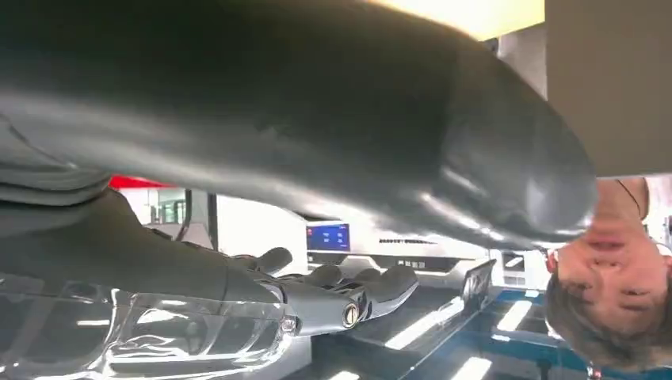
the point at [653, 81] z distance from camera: 25.0 cm
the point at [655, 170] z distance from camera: 23.0 cm
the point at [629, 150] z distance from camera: 24.3 cm
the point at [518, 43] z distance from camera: 70.0 cm
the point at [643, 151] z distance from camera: 23.7 cm
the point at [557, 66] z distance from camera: 29.7 cm
